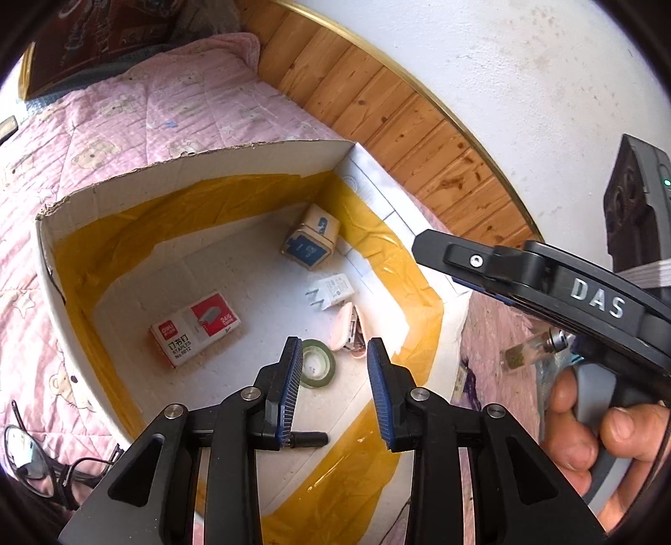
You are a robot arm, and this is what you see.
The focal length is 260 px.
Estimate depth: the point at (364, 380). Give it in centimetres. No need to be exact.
That's 27 cm.
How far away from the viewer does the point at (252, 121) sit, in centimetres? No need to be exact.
That's 38 cm.
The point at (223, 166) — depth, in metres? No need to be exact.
0.15 m.
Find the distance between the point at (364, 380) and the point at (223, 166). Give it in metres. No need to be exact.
approx 0.25 m
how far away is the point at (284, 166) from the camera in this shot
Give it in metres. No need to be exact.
0.21 m or so.
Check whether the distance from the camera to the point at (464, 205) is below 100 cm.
yes
